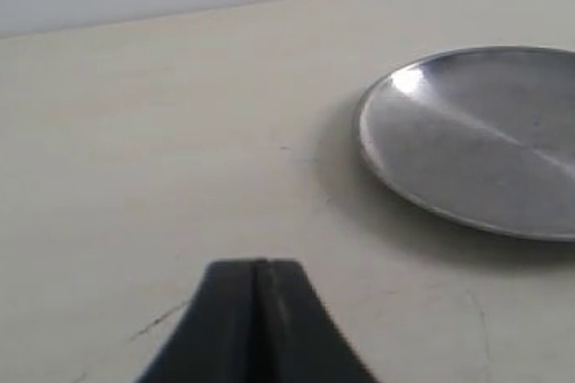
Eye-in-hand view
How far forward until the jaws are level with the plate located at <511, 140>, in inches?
That'd be 13.4 inches.
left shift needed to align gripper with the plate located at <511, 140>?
nope
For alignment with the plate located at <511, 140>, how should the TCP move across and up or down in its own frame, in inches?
Move 6.0 inches to the right and 4.6 inches down.
